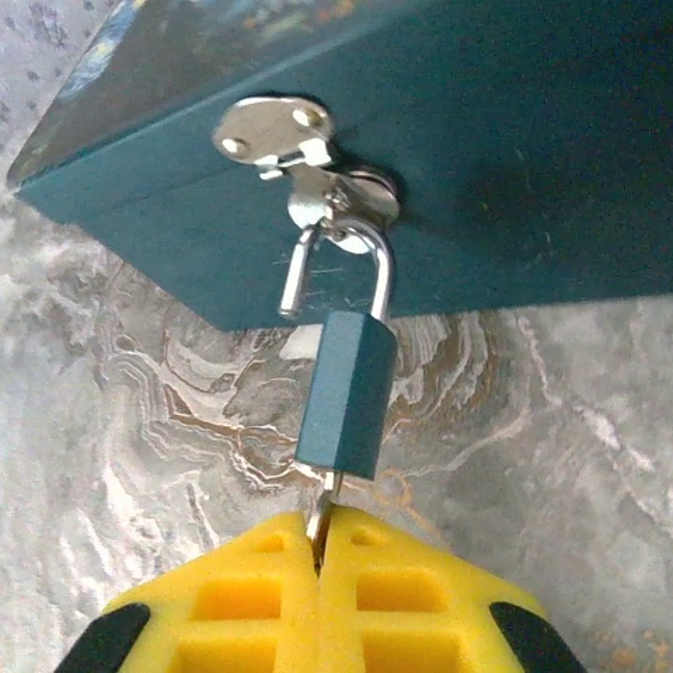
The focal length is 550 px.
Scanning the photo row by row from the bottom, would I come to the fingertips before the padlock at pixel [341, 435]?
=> Yes
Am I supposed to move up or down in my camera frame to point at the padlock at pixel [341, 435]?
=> Up
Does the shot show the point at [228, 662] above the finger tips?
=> No
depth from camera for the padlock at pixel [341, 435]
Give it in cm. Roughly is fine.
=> 8 centimeters
